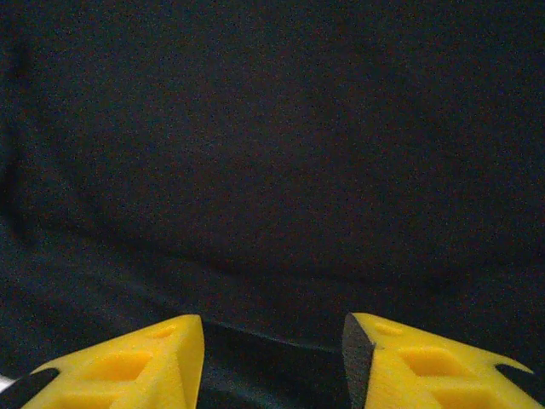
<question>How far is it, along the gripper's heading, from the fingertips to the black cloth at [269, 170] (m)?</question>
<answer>Around 0.110 m to go.</answer>
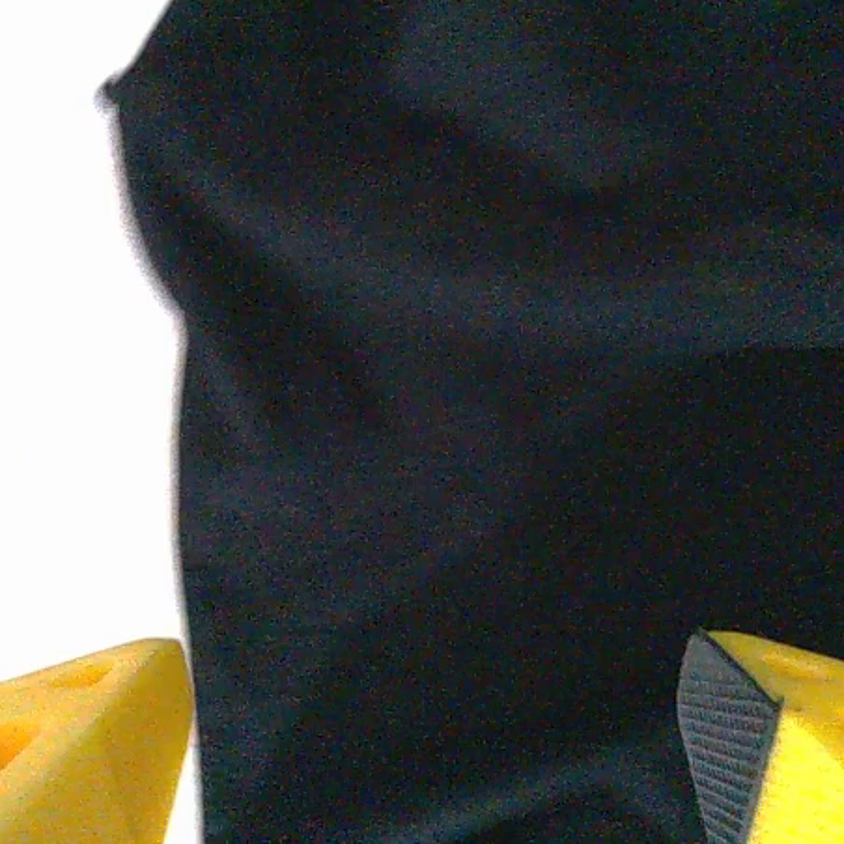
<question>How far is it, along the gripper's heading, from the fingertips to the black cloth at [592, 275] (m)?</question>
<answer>Around 0.069 m to go.</answer>
